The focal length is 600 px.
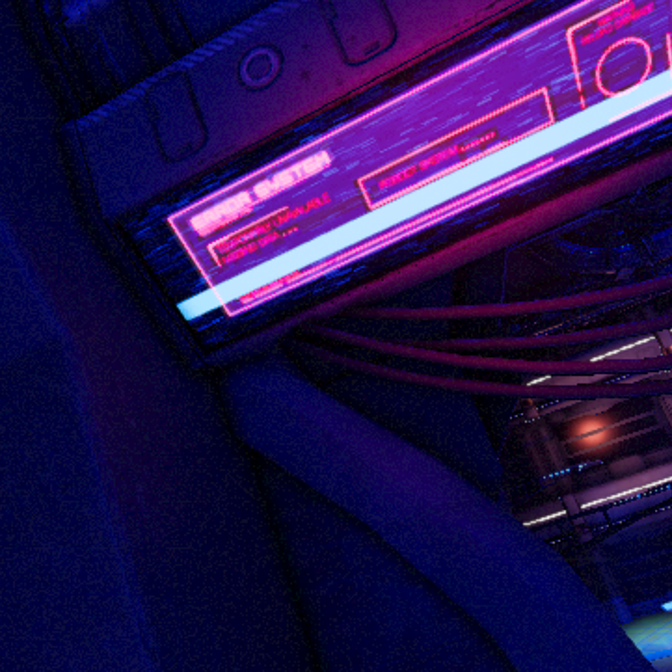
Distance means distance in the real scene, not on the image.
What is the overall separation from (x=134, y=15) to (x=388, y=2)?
2.12 meters

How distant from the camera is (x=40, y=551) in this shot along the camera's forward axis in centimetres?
356

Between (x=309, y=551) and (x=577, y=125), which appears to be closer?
(x=577, y=125)

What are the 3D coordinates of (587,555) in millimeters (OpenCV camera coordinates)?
(9012, 8013, 21478)

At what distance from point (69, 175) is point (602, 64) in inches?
158

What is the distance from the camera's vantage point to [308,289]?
5145 millimetres

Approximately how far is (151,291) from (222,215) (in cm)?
89

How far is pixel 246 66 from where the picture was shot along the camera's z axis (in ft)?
15.0

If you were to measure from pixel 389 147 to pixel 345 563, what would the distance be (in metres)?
3.66

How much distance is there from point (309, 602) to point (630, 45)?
517 centimetres

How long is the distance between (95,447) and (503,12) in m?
3.85

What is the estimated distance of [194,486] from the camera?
4543 mm

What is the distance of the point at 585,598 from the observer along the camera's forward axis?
16.0ft

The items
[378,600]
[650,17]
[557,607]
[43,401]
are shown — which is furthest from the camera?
[378,600]

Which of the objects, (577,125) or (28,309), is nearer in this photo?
(28,309)

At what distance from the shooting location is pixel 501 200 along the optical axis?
4.87 m

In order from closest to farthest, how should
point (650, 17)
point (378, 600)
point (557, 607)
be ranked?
point (650, 17) < point (557, 607) < point (378, 600)

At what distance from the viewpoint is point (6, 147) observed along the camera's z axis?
4.06 metres

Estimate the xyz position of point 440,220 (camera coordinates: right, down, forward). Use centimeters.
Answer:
(82, -90, 492)

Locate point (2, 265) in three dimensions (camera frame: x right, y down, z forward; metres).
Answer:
(-2.15, -0.44, 3.76)

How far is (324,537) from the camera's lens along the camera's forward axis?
5575mm

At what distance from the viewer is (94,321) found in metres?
4.18

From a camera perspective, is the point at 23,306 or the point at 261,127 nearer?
the point at 23,306
